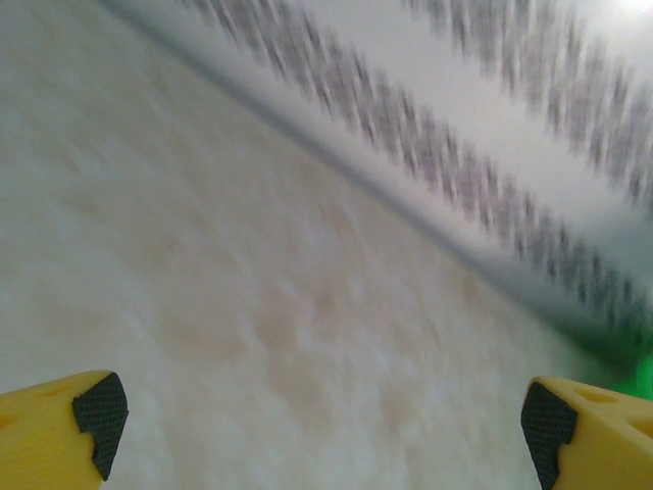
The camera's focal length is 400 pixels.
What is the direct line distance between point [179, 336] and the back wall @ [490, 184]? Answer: 35.4cm
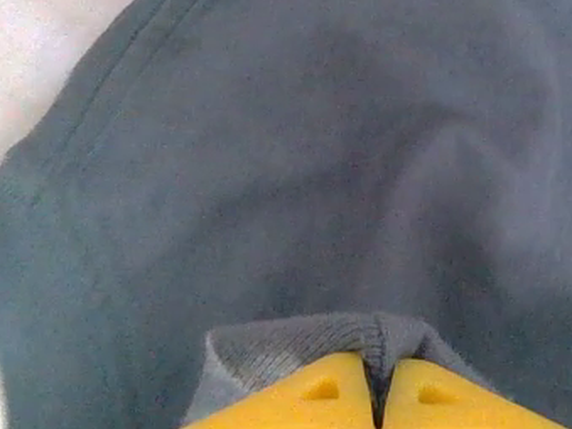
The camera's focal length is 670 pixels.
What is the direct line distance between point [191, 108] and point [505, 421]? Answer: 11.5cm
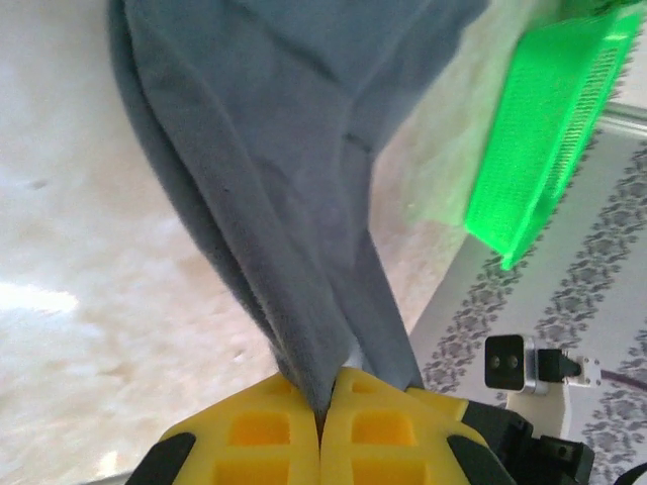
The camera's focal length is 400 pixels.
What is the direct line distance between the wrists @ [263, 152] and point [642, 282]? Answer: 74.1cm
